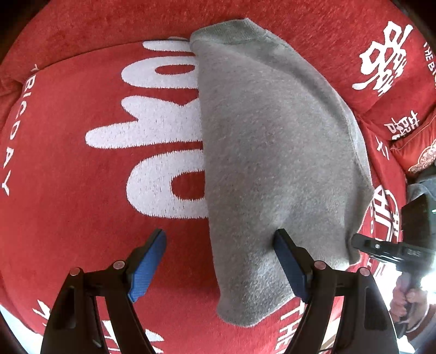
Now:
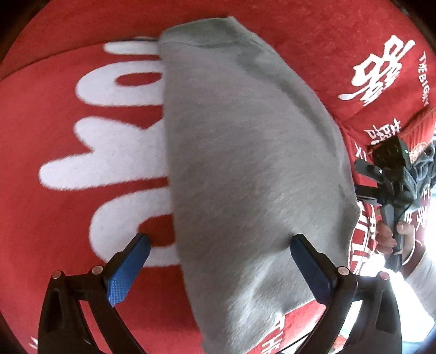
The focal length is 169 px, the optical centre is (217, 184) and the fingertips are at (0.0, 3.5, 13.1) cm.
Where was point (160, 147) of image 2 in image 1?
[195, 120]
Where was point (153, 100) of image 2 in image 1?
[188, 85]
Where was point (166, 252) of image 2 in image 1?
[197, 205]
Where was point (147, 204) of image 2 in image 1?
[182, 161]
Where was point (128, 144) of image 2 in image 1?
[168, 116]
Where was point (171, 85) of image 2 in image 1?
[202, 74]
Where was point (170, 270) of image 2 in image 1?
[199, 223]
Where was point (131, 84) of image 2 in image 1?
[169, 73]
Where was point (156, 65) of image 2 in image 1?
[190, 59]
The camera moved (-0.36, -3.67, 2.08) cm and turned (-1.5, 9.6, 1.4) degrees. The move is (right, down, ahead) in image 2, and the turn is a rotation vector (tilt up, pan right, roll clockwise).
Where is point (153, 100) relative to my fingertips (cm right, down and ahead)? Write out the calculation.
Match in image 1: (188, 85)
Lens distortion: too large to triangulate
Depth ~ 12.3 cm
Right of the camera ~ -5.5 cm
Down from the camera ~ -7.2 cm
Offset = (right, down, depth) - fingertips = (-5.5, -7.2, 12.3) - (0.0, 3.5, 13.1) = (-5.5, -10.7, -0.8) cm
If I closed now, would that point be between the fingertips? no
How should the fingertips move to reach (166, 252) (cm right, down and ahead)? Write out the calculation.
Match in image 1: (197, 205)
Lens distortion: too large to triangulate
Depth ~ 11.7 cm
Right of the camera ~ -3.9 cm
Down from the camera ~ 5.1 cm
Offset = (right, down, depth) - fingertips = (-3.9, 5.1, 11.7) - (0.0, 3.5, 13.1) = (-3.9, 1.6, -1.4) cm
If I closed now, would that point be between the fingertips? maybe
